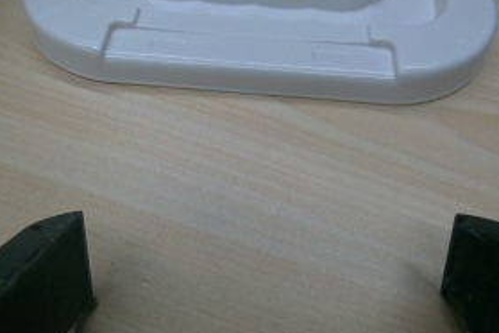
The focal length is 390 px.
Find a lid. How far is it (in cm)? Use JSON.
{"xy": [265, 49], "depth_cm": 12.8}
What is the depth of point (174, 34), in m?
0.131
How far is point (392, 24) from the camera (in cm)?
14.0
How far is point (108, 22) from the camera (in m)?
0.131
